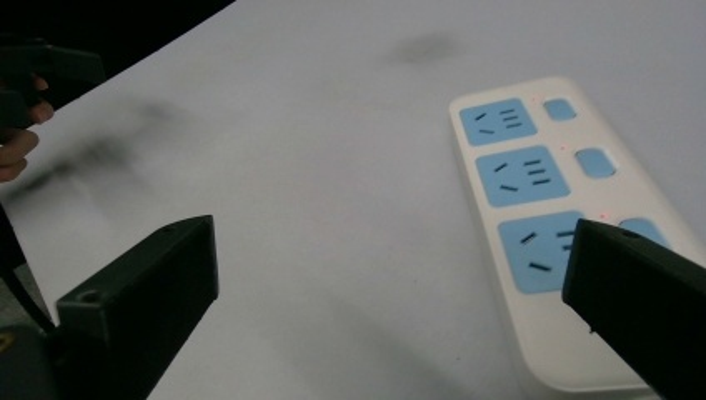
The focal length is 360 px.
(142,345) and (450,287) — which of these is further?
(450,287)

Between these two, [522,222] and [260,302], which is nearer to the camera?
[522,222]

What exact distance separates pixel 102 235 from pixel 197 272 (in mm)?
259

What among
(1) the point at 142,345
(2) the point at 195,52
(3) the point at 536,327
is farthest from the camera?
(2) the point at 195,52

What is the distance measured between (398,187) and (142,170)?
243 mm

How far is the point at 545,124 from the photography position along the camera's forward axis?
186mm

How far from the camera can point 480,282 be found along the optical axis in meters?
0.172

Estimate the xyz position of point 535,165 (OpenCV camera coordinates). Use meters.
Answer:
(0.086, -0.016, 0.170)

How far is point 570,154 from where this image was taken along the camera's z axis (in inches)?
6.66

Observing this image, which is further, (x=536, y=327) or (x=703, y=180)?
(x=703, y=180)

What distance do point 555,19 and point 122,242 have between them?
15.13 inches

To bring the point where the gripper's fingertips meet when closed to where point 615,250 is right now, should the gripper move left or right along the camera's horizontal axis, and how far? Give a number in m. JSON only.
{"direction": "right", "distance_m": 0.046}

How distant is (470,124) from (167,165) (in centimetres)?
26.0

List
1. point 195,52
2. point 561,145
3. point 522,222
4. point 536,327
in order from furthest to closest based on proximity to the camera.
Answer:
point 195,52 > point 561,145 > point 522,222 > point 536,327

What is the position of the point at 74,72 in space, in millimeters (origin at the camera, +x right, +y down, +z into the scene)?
(-252, -115, 325)

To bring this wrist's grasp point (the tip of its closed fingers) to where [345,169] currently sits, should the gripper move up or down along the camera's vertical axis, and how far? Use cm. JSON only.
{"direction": "up", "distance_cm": 2.8}

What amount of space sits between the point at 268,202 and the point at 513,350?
0.572 feet

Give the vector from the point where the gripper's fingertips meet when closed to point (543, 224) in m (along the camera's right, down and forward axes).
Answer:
(0.070, 0.004, 0.037)

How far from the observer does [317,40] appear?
39.9cm

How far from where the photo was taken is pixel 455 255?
0.184m

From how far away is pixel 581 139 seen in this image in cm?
17.3

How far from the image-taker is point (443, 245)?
0.623 ft

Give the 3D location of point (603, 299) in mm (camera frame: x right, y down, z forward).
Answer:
(55, 22, 79)

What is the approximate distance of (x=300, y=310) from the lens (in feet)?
0.624

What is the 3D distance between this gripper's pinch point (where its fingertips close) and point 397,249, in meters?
0.089

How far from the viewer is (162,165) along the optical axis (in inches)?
12.73

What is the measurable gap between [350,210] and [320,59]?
0.211 metres
